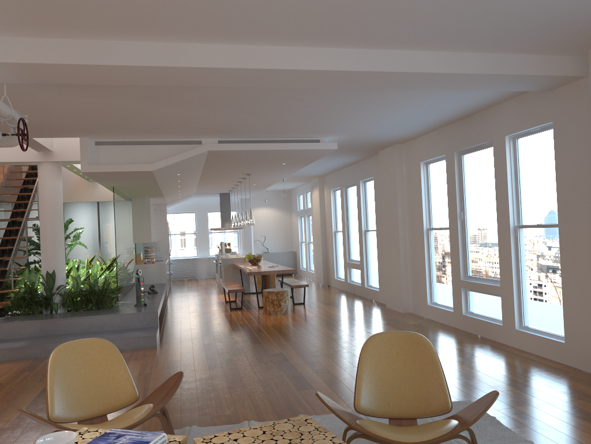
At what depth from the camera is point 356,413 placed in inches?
151

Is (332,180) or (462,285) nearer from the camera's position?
(462,285)

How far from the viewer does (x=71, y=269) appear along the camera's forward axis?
27.4 feet

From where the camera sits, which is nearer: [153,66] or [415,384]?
[415,384]

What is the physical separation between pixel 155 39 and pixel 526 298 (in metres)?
4.51

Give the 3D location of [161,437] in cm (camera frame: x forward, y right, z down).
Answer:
(215, -56, 90)

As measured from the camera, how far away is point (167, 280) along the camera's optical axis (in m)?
11.7

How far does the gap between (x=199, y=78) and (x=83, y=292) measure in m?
4.75

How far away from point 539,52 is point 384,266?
5.10 meters

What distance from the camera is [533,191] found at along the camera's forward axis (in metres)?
5.41

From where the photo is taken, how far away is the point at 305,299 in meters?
9.74

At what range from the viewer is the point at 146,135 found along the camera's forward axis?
21.5ft

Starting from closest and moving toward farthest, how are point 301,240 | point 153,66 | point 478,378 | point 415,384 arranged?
point 415,384 < point 153,66 < point 478,378 < point 301,240

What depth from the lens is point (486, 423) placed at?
139 inches

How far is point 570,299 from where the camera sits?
15.8 ft

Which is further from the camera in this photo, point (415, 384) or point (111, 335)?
point (111, 335)

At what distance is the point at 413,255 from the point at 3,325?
589cm

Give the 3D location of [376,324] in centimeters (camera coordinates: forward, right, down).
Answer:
(739, 116, 147)

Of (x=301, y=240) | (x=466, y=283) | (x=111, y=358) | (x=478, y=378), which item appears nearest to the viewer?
(x=111, y=358)

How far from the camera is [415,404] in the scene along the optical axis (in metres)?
2.98

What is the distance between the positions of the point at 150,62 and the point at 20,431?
2894 millimetres

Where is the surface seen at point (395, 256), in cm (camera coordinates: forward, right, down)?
(842, 164, 56)

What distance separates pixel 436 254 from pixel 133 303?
4.71 m
